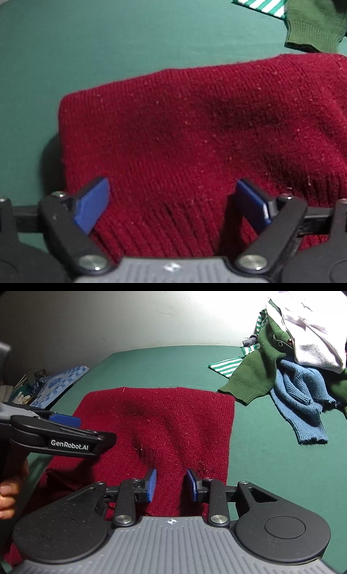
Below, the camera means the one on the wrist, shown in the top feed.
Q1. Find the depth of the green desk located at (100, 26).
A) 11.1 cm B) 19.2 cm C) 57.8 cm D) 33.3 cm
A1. D

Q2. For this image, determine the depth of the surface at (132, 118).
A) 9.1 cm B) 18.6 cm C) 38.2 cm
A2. B

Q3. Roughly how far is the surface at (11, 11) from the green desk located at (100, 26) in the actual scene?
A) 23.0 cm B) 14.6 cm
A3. A

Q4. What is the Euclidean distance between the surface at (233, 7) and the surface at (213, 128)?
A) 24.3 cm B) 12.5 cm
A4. A

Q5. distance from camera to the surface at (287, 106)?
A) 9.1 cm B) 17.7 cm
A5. B

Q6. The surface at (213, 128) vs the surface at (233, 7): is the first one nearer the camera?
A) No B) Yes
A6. B

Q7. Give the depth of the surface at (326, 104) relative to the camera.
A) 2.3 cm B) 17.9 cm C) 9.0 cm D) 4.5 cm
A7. B

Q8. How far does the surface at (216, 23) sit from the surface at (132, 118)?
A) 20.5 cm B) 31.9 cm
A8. A

